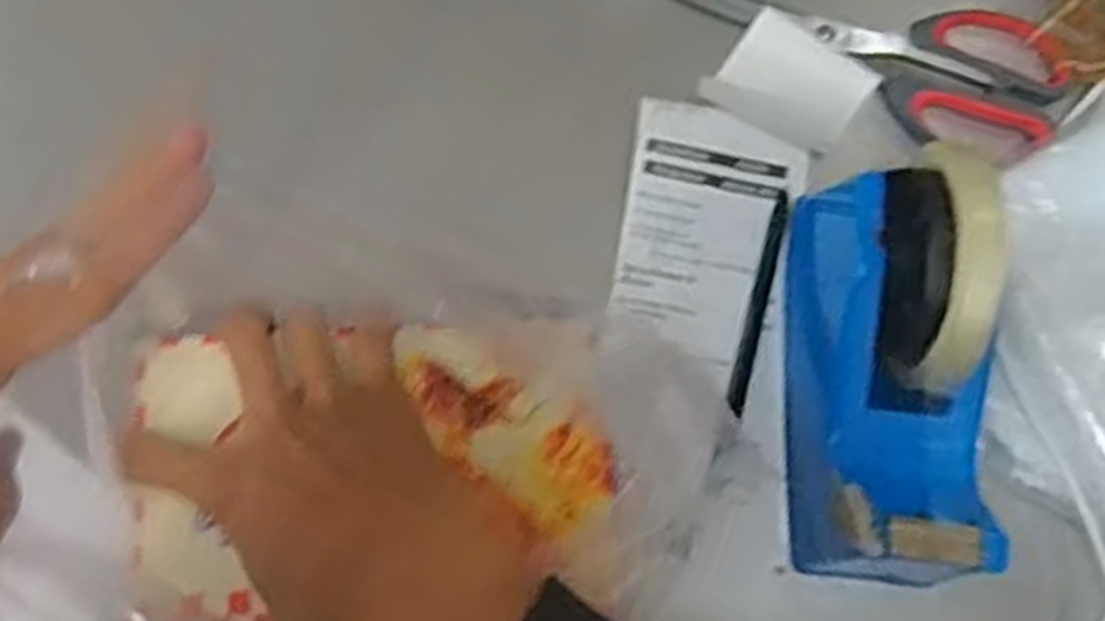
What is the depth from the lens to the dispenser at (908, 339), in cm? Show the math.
Edge pixels: (928, 151), (928, 586)
Actual span across the line of sight: about 16.6 cm
Span in the image = 586 - 151 = 435 px
Focal length: about 1100 px
Depth = focal length * actual span / span in the image = 1100 * 16.6 / 435 = 42.0 cm
